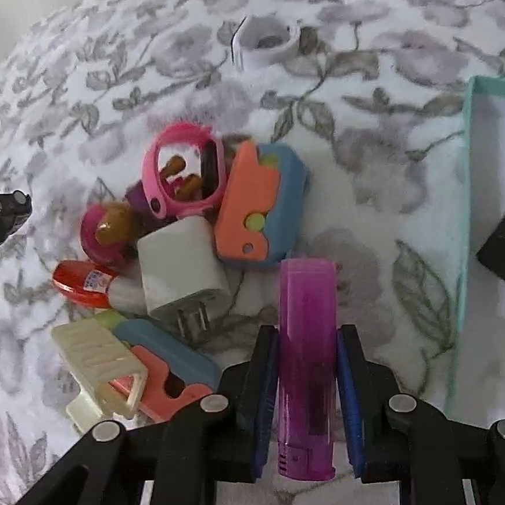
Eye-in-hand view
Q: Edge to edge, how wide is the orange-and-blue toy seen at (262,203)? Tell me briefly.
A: Just about 42 mm.
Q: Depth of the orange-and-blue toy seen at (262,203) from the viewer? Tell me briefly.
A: About 180 mm.
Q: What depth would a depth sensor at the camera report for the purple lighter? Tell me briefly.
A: Estimated at 121 mm.
